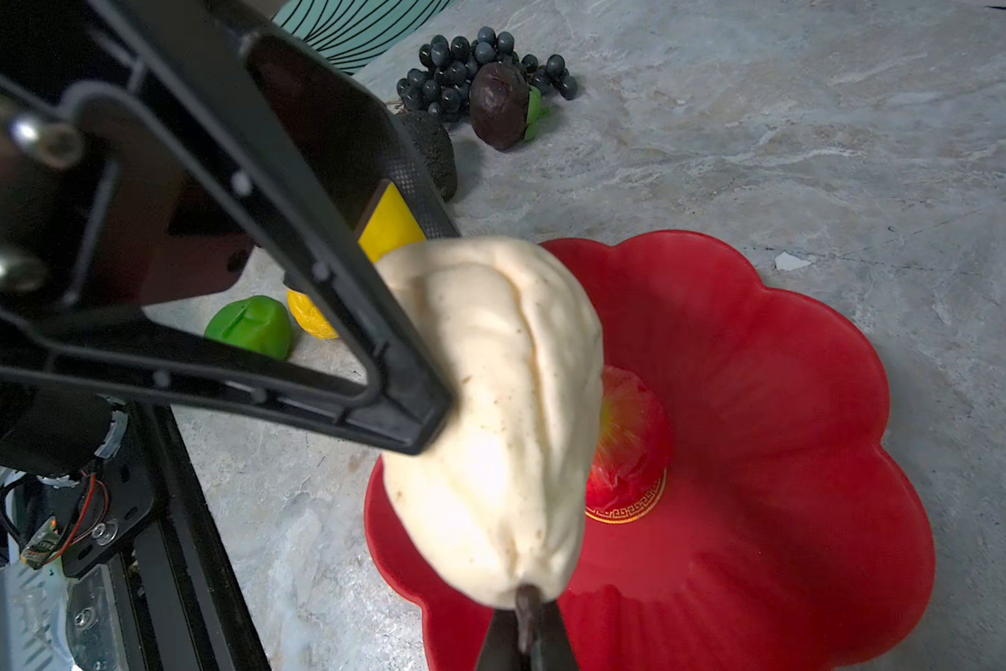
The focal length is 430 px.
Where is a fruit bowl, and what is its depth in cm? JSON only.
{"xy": [769, 579], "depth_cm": 19.7}
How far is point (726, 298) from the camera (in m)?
0.24
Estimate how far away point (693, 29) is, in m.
0.43
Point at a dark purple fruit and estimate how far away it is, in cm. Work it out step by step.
Position in the image: (500, 87)
Endpoints: (470, 103), (527, 109)
Size in pixels = √((527 - 470)² + (109 - 103)²) = 57 px
Physical size ≈ 5.1 cm
Depth = focal length · physical size / size in pixels = 430 · 5.1 / 57 = 38.5 cm
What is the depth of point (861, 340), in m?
0.20
